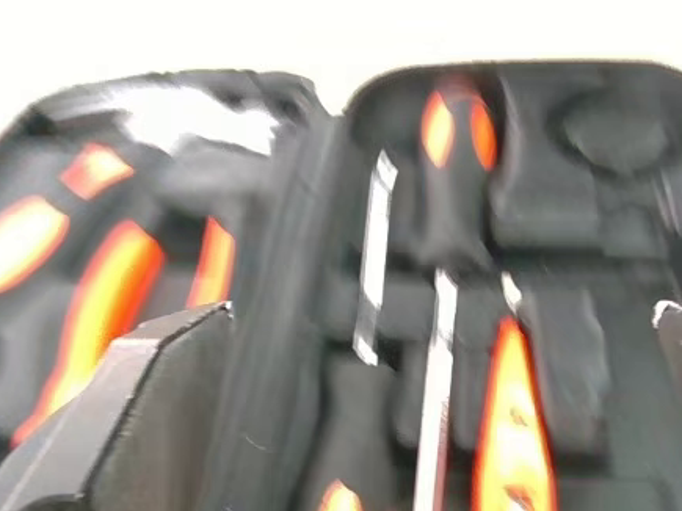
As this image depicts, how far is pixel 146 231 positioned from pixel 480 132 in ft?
0.425

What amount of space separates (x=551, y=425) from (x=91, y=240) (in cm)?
17.0

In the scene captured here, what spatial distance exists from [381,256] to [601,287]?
0.240ft

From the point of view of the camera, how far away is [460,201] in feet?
0.708

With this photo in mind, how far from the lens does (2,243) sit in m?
0.237

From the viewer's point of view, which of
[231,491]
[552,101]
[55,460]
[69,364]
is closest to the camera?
[55,460]

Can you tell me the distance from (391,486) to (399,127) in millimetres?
152

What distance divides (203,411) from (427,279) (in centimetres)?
12.5

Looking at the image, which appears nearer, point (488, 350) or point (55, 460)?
point (55, 460)

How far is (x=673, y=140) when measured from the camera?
0.226 m

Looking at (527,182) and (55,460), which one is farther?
(527,182)

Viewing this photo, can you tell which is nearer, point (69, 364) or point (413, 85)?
point (69, 364)

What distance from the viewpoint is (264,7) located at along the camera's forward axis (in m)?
0.394

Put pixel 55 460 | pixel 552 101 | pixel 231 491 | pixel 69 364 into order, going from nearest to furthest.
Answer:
pixel 55 460
pixel 231 491
pixel 69 364
pixel 552 101

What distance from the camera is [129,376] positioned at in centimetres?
7.1

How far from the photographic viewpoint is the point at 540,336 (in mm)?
177

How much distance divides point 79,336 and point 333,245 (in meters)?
0.085

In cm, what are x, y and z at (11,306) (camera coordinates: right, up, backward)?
(-11.0, -1.8, -21.7)

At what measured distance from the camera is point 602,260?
0.200m

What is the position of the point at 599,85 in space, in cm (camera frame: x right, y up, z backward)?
(10.4, 6.9, -24.6)

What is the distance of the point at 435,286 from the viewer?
0.197 meters

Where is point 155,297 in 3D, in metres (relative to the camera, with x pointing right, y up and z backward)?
(-0.063, -0.015, -0.218)

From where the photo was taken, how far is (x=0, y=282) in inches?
8.82
